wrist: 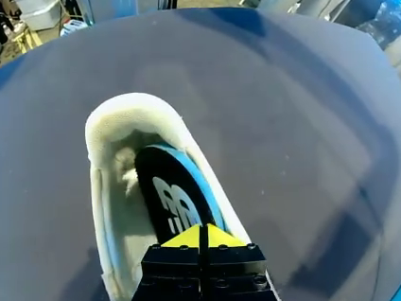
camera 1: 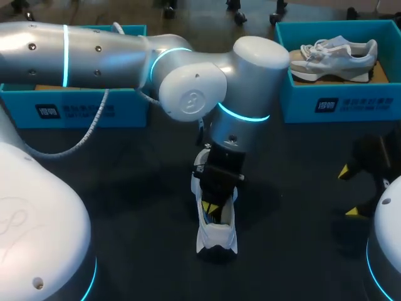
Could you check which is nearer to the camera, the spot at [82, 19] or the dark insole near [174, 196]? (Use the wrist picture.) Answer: The dark insole near [174, 196]
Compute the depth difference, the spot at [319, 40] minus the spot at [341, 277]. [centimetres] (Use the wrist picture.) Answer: ~13.9 cm
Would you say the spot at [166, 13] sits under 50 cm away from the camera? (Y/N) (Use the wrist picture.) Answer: Y
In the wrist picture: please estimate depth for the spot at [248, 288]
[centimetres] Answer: ~6.1 cm
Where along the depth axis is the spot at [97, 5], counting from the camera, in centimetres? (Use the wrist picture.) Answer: ~44.6 cm
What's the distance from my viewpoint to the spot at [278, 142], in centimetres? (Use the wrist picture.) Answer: ~21.9 cm
